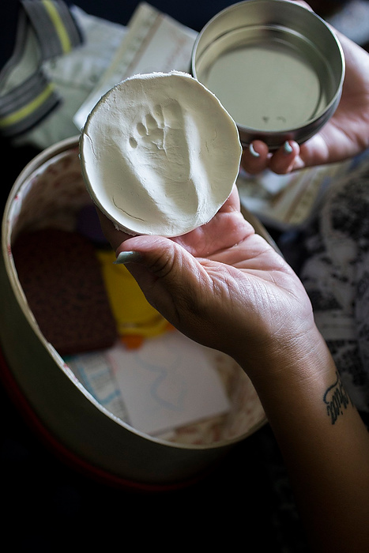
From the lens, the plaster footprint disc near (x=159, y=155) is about 0.447 meters away.
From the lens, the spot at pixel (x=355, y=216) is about 0.611 meters away.
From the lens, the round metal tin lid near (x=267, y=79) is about 0.522 meters away.
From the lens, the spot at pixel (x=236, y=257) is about 0.490 meters away.
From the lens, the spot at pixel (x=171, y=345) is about 0.656 meters away.
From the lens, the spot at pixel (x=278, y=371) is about 0.471 meters away.
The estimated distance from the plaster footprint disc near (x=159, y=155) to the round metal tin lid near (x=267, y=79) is 0.124 meters.
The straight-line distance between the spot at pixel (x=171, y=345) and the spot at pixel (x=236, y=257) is 0.187 meters.
